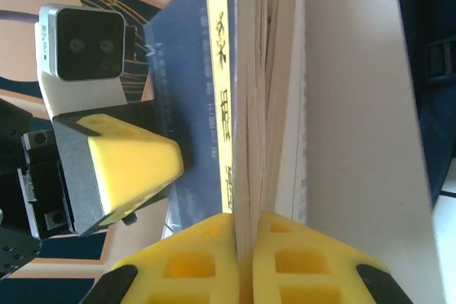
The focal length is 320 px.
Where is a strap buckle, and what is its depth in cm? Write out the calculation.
Location: (453, 57)
Endpoints: (449, 38), (455, 78)
Apparent span = √((455 - 449)² + (78 - 38)²) = 40 px
Actual span ≈ 3.1 cm
Distance = focal length · actual span / apparent span = 320 · 3.1 / 40 = 24.8 cm
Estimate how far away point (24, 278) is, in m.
0.691
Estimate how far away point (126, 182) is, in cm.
13.4
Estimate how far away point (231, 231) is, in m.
0.078
